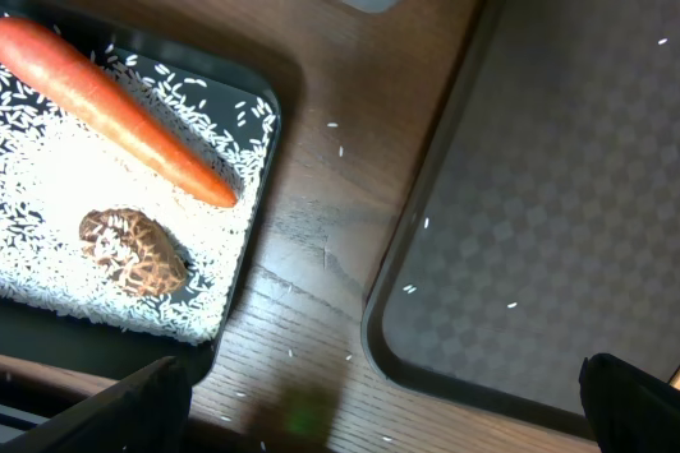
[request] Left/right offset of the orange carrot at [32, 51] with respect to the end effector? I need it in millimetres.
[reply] 176 mm left.
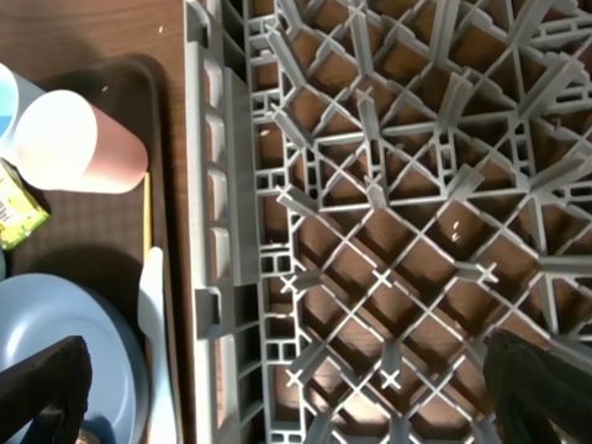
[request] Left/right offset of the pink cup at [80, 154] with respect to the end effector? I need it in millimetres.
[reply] 157 mm left.
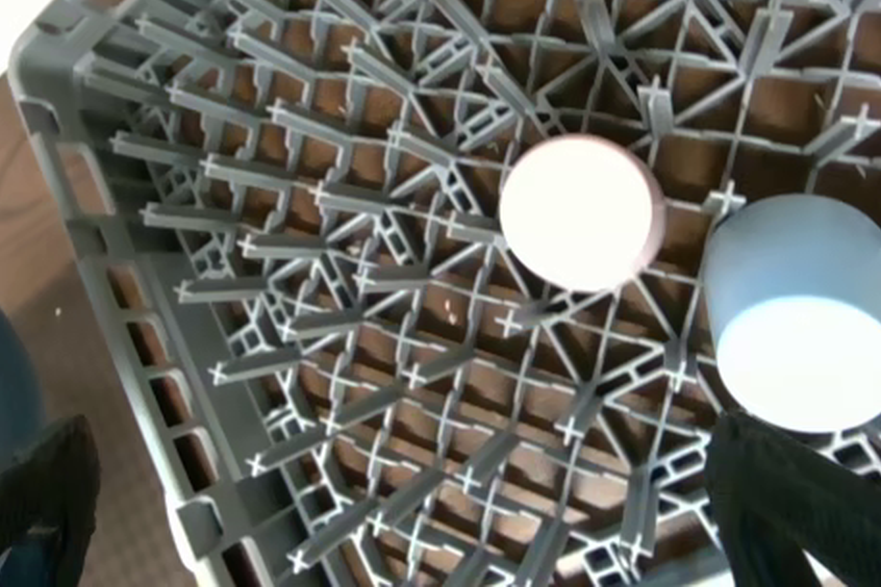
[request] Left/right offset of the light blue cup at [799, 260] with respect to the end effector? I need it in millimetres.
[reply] 148 mm right.
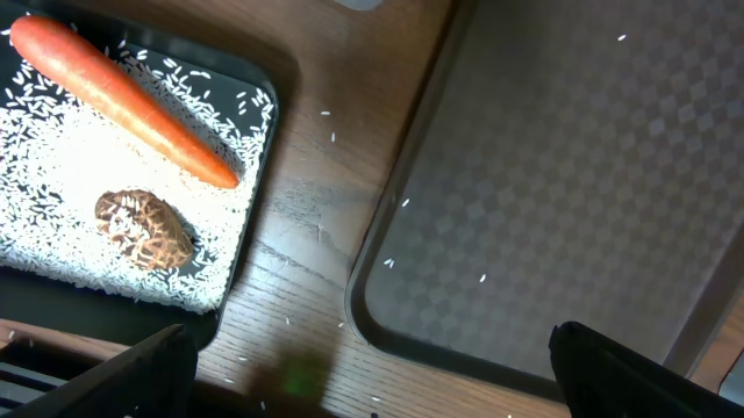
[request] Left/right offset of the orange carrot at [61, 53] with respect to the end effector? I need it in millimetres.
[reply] 173 mm left.
